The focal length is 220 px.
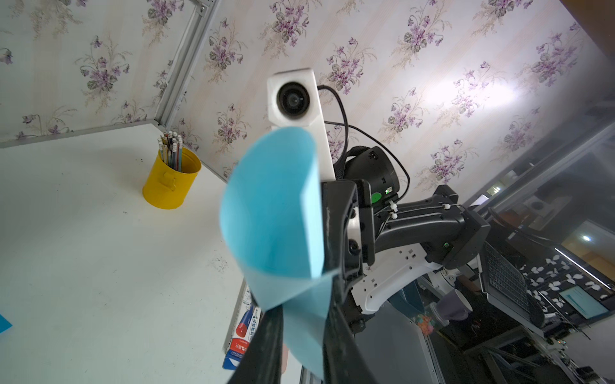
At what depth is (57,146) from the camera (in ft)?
1.514

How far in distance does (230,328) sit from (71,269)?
281 mm

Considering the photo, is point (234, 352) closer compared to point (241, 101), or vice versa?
point (234, 352)

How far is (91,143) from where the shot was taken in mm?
519

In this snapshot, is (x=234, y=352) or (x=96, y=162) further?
(x=96, y=162)

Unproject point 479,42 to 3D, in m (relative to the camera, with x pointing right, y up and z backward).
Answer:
(0.505, 0.394, -0.615)

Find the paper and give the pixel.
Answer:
(273, 212)

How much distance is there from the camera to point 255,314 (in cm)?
47.0

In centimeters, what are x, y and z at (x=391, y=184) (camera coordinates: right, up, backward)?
(11.4, 0.6, -27.9)

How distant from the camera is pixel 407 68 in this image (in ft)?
2.159

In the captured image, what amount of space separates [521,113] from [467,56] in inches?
9.67

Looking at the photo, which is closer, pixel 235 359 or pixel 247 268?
pixel 247 268

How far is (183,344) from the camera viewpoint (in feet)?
1.213

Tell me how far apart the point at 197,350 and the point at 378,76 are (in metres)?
0.787

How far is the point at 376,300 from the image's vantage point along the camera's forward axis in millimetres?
489

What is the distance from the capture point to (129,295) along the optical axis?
36.8 cm

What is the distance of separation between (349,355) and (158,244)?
51.0cm

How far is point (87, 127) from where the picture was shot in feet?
1.838
